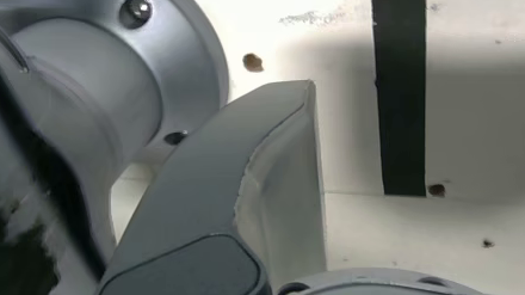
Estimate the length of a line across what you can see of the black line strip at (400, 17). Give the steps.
Real size ≈ 1.9 cm
Opposite edges: (374, 19), (425, 17)
Size in pixels = √((425 - 374)² + (19 - 17)²) = 51 px
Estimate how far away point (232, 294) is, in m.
0.066
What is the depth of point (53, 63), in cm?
15.4
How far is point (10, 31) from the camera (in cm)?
17.9
